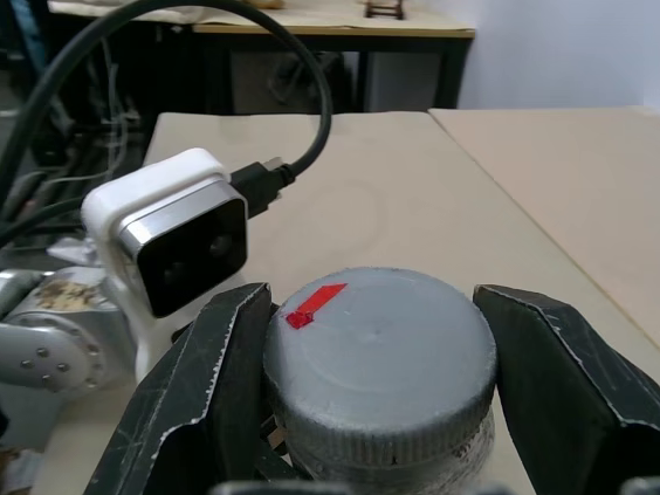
The spot at column 295, row 427 is at a depth of 3.1 inches.
The grey lid at column 379, row 355 is at a depth of 3.3 inches.
The spot at column 150, row 190 is at a depth of 6.0 inches.
